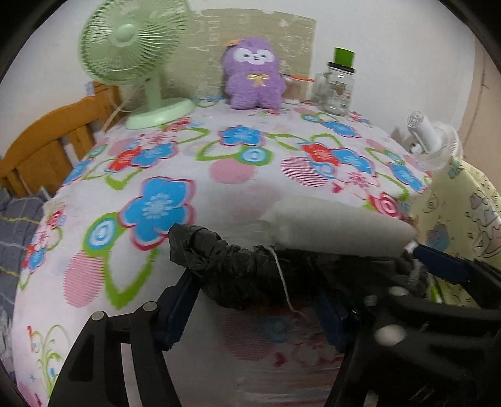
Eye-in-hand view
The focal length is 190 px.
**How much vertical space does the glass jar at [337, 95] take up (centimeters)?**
12.4 cm

